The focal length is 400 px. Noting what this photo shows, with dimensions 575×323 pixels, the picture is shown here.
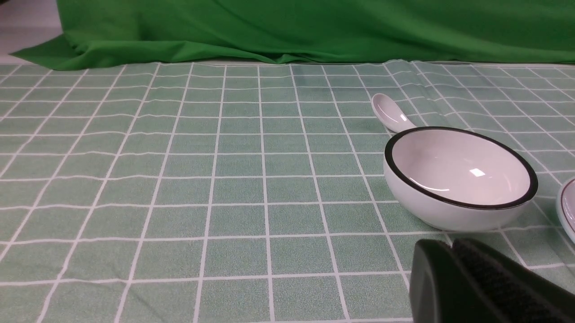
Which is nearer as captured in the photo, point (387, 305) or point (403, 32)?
point (387, 305)

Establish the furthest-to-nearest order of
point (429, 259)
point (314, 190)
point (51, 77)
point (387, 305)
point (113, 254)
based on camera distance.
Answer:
point (51, 77), point (314, 190), point (113, 254), point (387, 305), point (429, 259)

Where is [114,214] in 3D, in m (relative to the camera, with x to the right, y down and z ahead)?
(-0.143, 0.040, 0.336)

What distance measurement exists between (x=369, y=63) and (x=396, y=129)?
0.21 metres

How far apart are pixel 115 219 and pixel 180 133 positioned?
13.9 cm

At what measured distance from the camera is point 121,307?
26.6 cm

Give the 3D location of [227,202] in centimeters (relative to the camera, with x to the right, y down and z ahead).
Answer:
(-5.4, 3.1, 35.6)

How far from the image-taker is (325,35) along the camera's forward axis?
2.069 ft

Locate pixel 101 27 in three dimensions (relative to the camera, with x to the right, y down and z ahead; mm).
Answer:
(-283, -210, 615)

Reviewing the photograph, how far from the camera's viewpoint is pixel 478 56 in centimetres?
65.4

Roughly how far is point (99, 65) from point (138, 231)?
0.36 meters

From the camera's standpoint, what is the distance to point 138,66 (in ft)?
1.93

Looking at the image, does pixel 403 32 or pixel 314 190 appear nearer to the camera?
pixel 314 190

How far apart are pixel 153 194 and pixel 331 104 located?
0.26 metres

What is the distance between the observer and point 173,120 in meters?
0.47

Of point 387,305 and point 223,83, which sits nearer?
point 387,305

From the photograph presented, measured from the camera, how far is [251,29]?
24.21 inches

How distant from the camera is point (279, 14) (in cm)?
60.4

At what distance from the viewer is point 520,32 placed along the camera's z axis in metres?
0.65

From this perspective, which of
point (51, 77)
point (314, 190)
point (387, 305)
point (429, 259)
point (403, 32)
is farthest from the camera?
point (403, 32)

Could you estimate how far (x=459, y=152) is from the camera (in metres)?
0.36

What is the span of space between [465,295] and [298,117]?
0.41m

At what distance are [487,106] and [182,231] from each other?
421 mm
